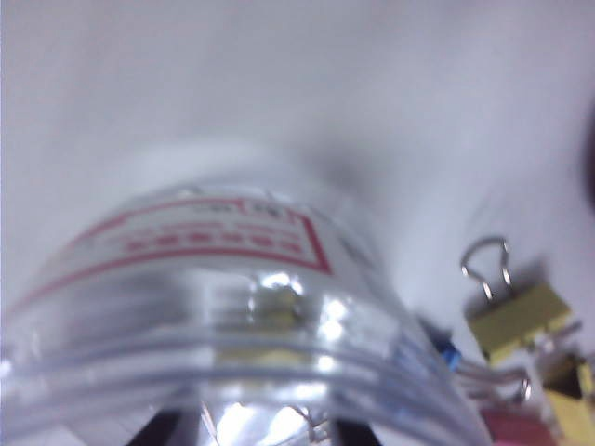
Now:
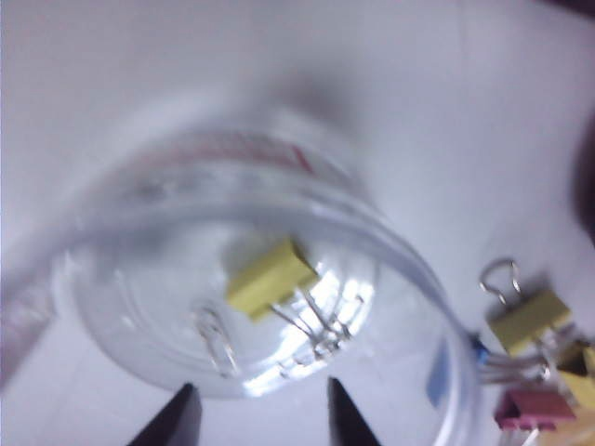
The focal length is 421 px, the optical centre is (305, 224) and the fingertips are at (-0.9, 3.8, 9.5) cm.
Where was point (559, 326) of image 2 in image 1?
[554, 329]
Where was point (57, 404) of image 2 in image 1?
out of view
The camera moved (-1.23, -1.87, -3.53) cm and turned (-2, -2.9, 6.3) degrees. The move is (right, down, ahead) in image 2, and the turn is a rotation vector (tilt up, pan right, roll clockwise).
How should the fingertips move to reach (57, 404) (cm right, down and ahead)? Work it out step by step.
In image 1: out of view, so can't triangulate
Depth by eye ≈ 14.3 cm
Right of the camera = (x − centre x) × depth / focal length = (57 − 305) × 14.3 / 421 = -8.4 cm
Down from the camera = (y − centre y) × depth / focal length = (404 − 224) × 14.3 / 421 = 6.1 cm
From the fingertips = (right, down, depth) − fingertips = (-8.4, 6.1, 14.3) − (-0.9, 3.8, 9.5) = (-7.5, 2.3, 4.8) cm
If I closed now, would that point be between the fingertips? no
